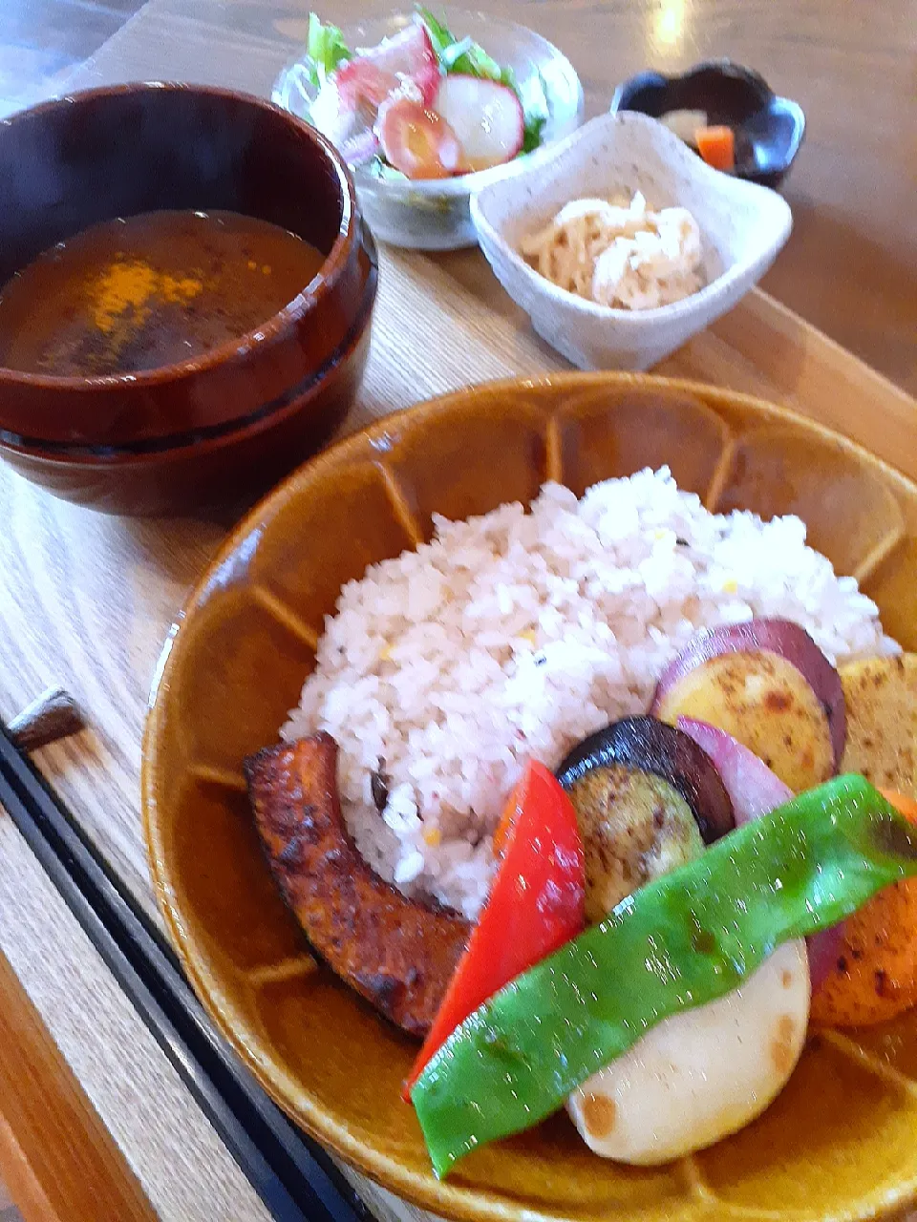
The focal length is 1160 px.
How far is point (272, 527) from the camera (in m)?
0.32
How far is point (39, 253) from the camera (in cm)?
36.0
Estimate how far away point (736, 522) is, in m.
0.35
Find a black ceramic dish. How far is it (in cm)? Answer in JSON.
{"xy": [729, 109], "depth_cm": 47.2}
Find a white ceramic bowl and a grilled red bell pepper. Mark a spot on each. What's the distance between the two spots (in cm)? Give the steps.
White ceramic bowl: pixel (663, 182), depth ≈ 41.5 cm
Grilled red bell pepper: pixel (518, 903), depth ≈ 26.7 cm
Difference across the image ≈ 22.8 cm
Depth difference = 41.5 - 26.7 = 14.8 cm
Distance = √(difference across the image² + depth difference²) = √(22.8² + 14.8²) = 27.2 cm
